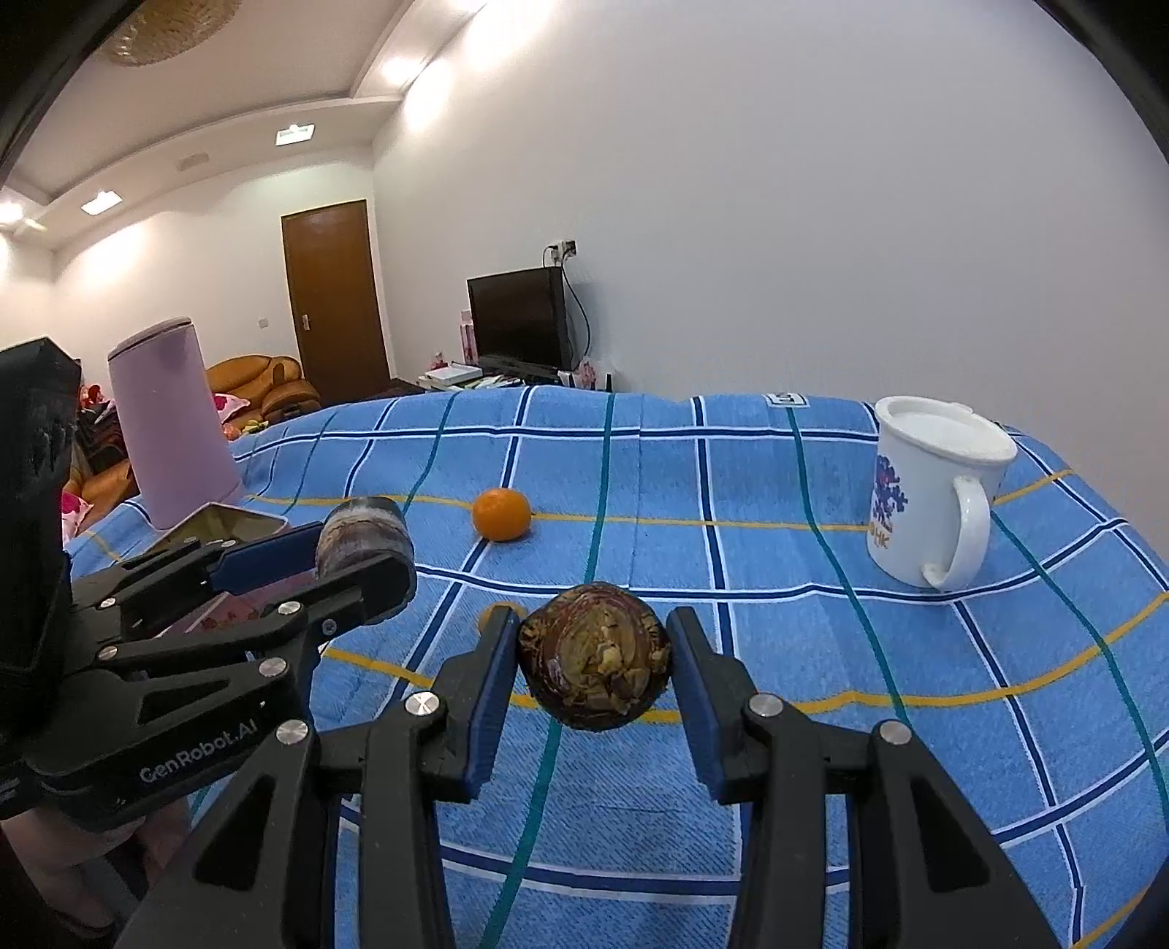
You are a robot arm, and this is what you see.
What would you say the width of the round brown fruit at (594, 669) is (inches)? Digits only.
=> 1.5
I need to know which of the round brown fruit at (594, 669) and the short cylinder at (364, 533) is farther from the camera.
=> short cylinder
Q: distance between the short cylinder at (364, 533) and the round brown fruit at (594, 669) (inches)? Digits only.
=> 3.7
